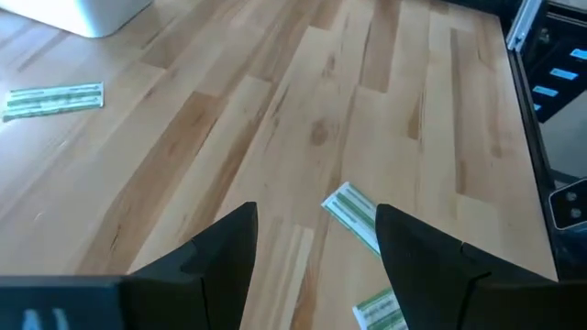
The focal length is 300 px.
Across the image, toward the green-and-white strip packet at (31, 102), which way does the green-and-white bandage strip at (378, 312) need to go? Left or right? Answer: left
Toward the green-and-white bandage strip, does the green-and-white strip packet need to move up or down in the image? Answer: down
